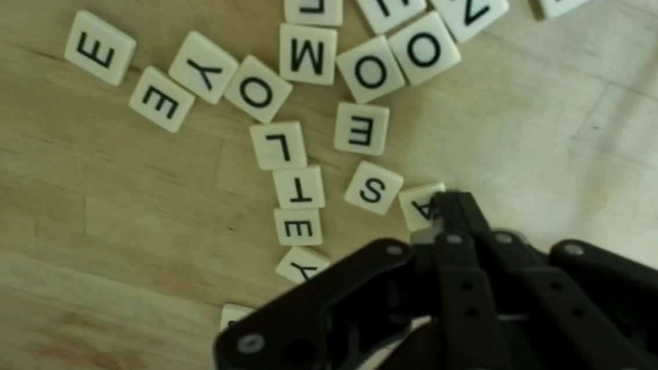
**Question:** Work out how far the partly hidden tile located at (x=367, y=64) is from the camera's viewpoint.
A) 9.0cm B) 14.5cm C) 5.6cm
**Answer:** B

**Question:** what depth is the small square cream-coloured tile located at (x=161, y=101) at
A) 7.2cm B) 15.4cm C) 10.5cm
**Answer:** B

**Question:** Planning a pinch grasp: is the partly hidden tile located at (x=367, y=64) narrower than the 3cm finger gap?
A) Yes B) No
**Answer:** A

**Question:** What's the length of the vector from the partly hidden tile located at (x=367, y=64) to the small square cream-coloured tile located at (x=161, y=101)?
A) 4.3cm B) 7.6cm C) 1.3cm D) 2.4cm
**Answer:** B

